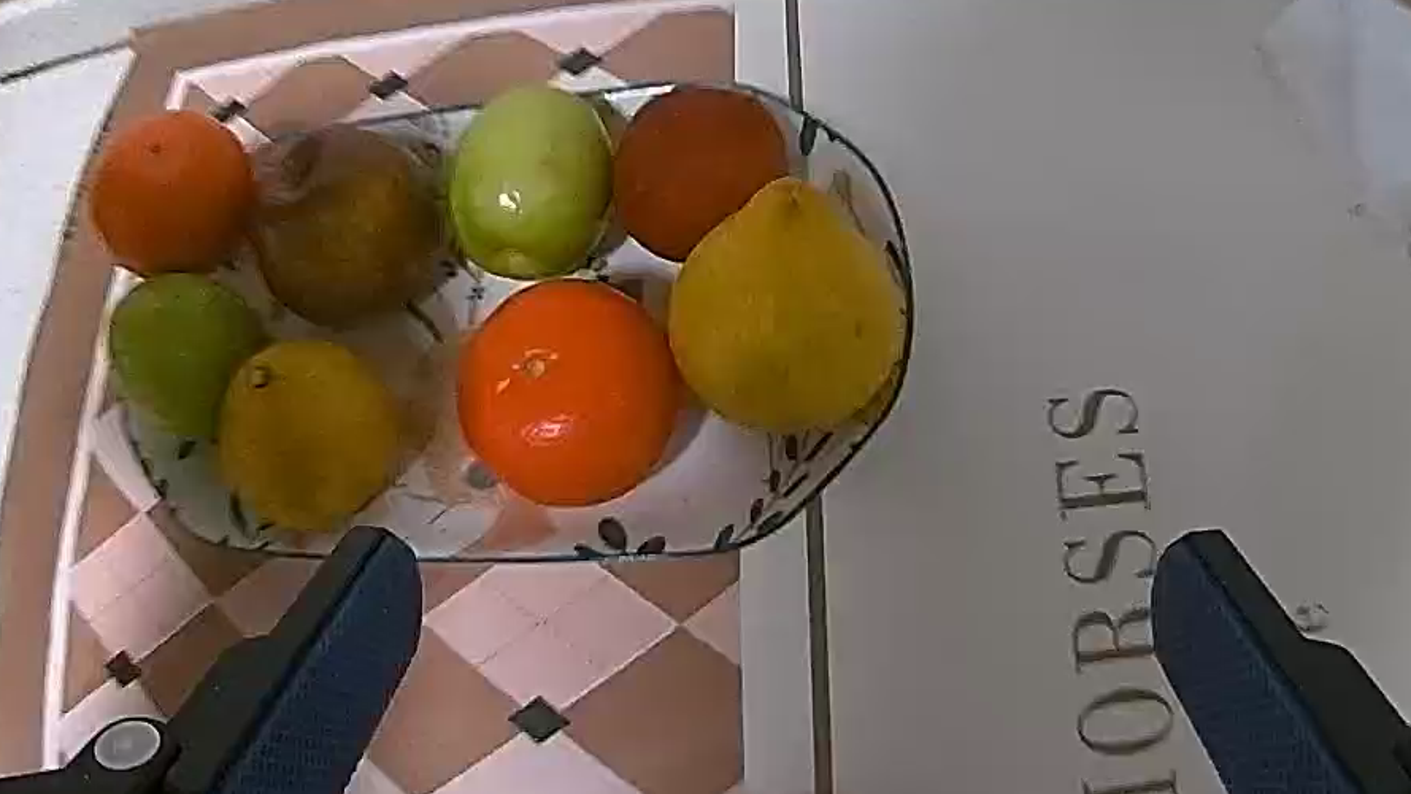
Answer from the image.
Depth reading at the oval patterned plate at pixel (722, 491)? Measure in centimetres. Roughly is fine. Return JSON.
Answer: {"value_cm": 28}
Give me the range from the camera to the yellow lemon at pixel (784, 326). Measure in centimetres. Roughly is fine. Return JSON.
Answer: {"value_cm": 24}
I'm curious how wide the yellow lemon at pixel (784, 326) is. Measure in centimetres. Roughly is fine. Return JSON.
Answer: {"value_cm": 6}
